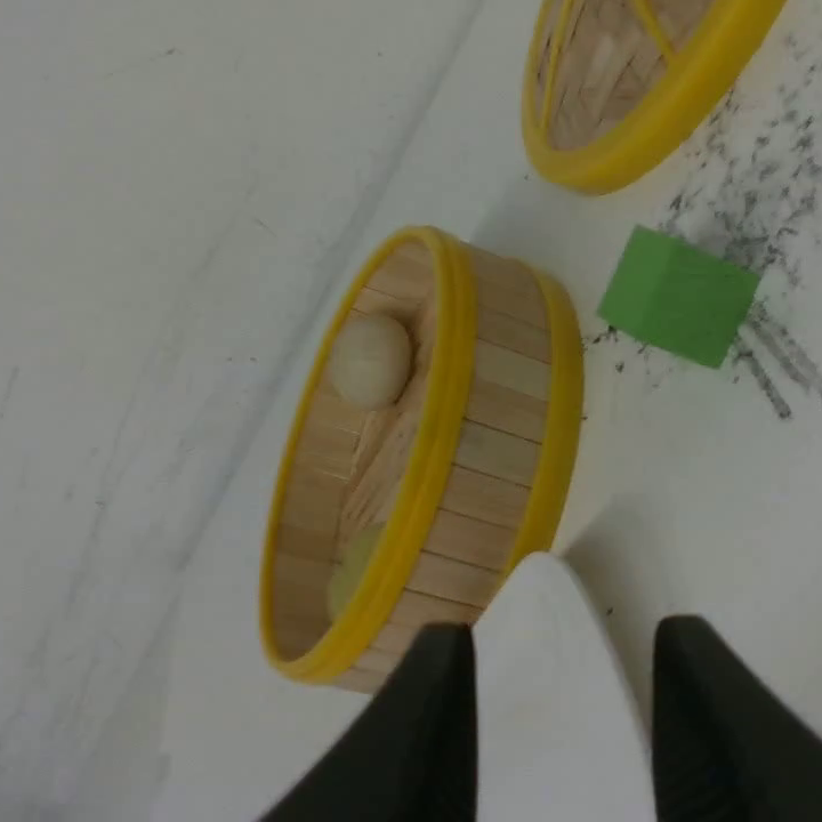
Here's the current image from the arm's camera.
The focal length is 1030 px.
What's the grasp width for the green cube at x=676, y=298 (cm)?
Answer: 4.4 centimeters
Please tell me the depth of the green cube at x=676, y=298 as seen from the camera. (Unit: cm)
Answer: 32.8 centimeters
